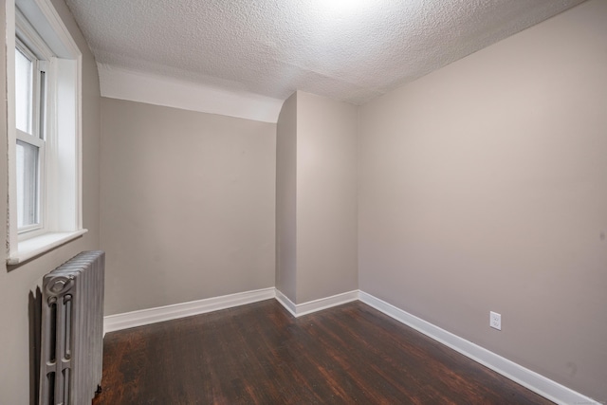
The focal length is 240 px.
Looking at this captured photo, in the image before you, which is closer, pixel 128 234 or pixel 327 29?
pixel 327 29

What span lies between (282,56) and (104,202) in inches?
83.7

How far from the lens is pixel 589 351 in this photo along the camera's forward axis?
4.66 feet

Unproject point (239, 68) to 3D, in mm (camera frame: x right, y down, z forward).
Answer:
(-598, -1249, 2234)

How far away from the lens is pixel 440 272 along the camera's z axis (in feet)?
7.16

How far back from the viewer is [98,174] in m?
2.19

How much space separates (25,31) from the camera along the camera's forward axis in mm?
1242

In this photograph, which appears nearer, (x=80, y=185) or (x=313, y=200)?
(x=80, y=185)

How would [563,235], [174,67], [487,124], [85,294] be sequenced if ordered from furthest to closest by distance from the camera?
[174,67] > [487,124] > [563,235] > [85,294]

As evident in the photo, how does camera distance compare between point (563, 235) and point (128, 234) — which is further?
point (128, 234)

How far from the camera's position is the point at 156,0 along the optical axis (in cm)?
146

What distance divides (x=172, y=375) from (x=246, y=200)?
1.78m

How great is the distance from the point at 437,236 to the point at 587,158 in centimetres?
107

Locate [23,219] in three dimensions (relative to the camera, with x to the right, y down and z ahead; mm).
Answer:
(-1523, 93, 1300)

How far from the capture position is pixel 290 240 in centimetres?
275

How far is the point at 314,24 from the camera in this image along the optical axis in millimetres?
1650

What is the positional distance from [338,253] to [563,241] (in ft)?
6.29

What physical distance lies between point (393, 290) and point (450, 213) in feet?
3.49

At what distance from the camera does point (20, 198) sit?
129 cm

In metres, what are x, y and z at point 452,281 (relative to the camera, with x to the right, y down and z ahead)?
(1.30, 0.69, 2.09)

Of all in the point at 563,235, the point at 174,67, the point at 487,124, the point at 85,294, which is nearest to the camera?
the point at 85,294

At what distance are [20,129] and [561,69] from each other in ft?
10.5

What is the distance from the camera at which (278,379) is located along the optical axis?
171 cm
